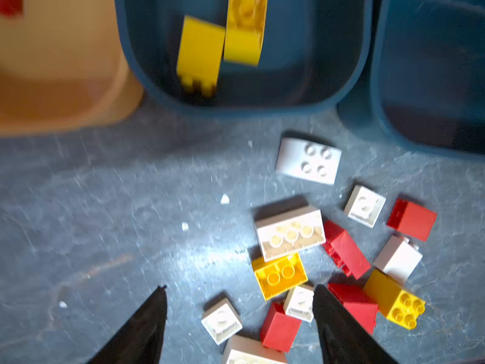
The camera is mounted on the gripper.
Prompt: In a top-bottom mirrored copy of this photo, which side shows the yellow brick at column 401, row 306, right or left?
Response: right

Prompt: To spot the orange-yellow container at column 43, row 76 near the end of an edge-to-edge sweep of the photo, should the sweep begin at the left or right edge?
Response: right

